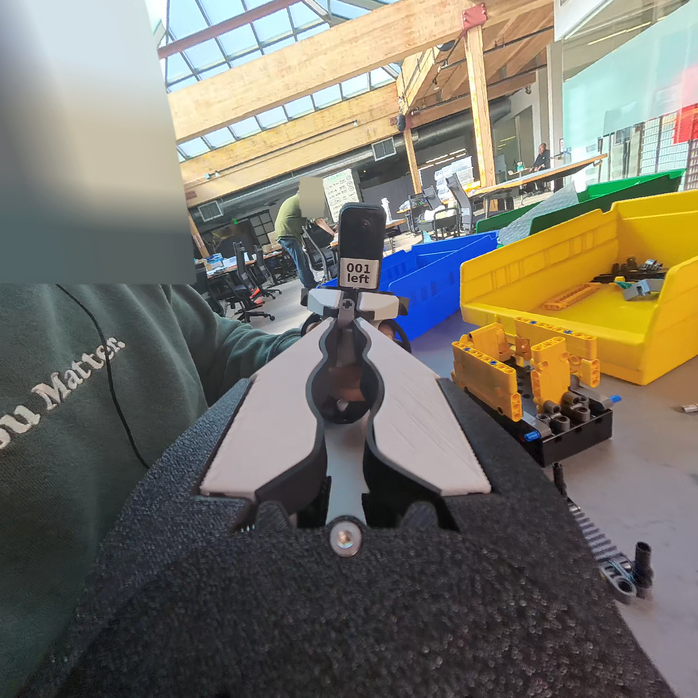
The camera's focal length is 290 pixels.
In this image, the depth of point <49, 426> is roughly 6.4 inches.
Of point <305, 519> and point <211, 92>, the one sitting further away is point <211, 92>.
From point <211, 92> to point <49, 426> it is 232.9 inches.
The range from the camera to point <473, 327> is 17.3 inches.
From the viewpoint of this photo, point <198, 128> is 174.7 inches away.
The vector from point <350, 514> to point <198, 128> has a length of 233.0 inches.
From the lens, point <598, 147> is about 171.4 inches away.
